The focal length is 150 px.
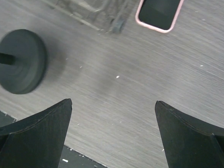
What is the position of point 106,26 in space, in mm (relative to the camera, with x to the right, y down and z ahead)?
(-12, -118, 308)

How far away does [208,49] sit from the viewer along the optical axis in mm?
296

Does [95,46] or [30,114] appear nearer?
[95,46]

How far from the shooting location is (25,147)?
2.93 inches

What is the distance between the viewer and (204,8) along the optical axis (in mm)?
291

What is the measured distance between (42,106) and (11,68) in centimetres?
11.3

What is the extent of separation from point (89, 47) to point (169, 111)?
24.3 centimetres

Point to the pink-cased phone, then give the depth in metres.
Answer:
(160, 11), 0.289 metres

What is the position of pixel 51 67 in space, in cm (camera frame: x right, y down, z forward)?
(-13.0, -3.6, 32.3)

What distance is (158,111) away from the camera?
0.449 feet

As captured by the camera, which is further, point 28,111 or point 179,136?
point 28,111

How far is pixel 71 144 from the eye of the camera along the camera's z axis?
332mm

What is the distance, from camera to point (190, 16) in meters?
0.294

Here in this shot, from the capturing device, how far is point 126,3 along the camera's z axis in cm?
30.1

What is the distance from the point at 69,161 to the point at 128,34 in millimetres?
306

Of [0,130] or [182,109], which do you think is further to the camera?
[182,109]

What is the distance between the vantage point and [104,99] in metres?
0.319
